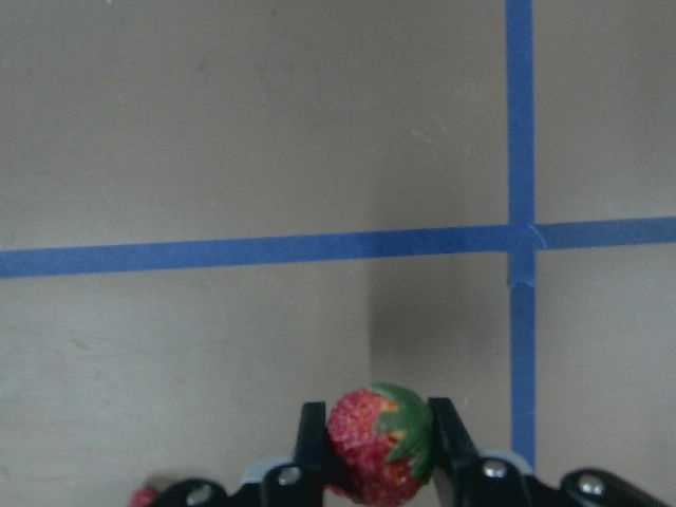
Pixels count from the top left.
[INFO] the surface at [618, 110] distance from viewpoint: 177 mm.
[INFO] the surface at [290, 172] camera depth: 177 mm.
[INFO] the surface at [549, 461] observed depth: 196 mm.
[INFO] depth at the surface at [628, 352]: 190 mm.
[INFO] the surface at [138, 381] observed depth: 187 mm.
